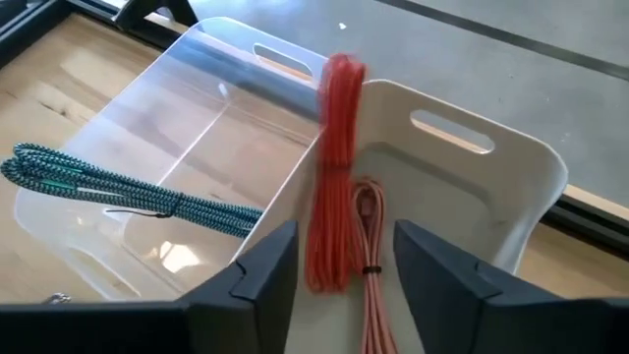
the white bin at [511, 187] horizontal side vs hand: right
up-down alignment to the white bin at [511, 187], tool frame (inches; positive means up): -1.1
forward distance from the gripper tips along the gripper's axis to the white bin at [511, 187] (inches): 4.1
